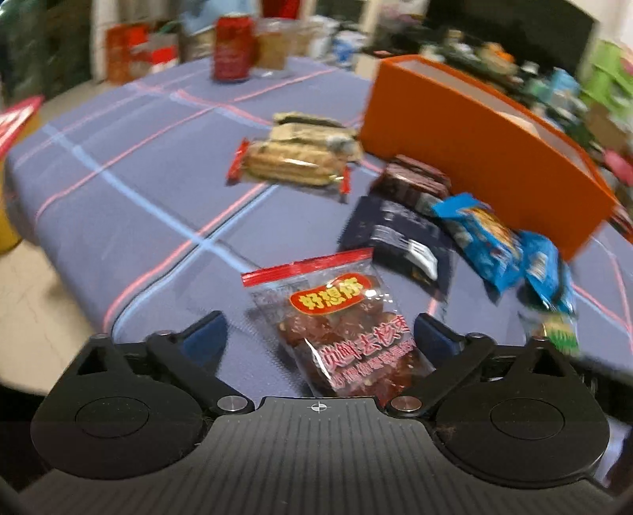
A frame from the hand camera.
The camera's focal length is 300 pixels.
**Question:** depth check: the red bag located at (340, 325) beyond pixel (114, 141)? Yes or no?
**Answer:** no

**Question:** Say whether pixel (199, 101) is located less than 60 centimeters from the camera that shot this. Yes or no?
**Answer:** yes

**Question:** Depth reading at pixel (97, 229)?
**Answer:** 17.6 centimeters

